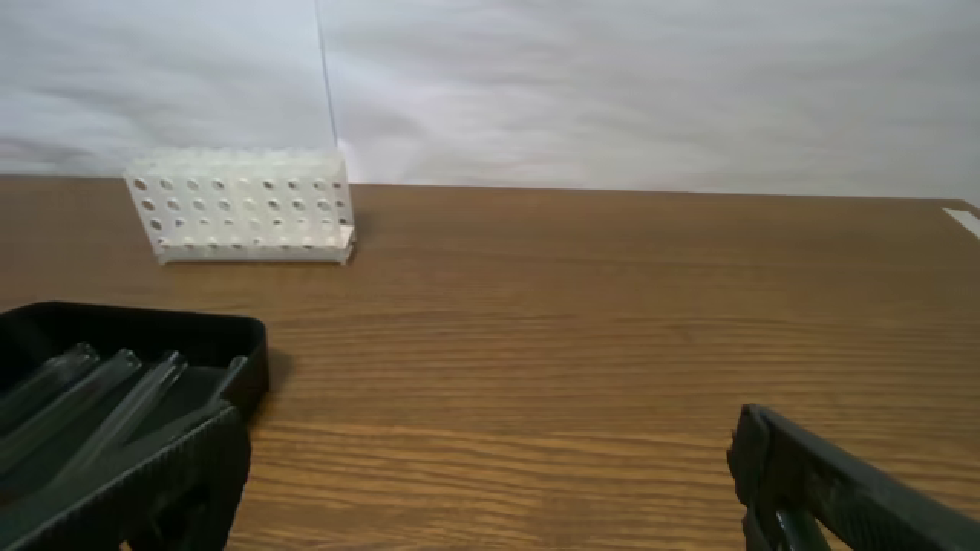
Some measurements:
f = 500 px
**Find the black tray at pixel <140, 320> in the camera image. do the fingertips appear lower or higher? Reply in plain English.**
The fingertips are lower in the camera image.

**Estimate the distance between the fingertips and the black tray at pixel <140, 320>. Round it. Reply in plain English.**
Distance from the fingertips to the black tray at pixel <140, 320>: 34 cm.

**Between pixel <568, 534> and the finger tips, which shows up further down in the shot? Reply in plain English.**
In the shot, pixel <568, 534> appears further down.

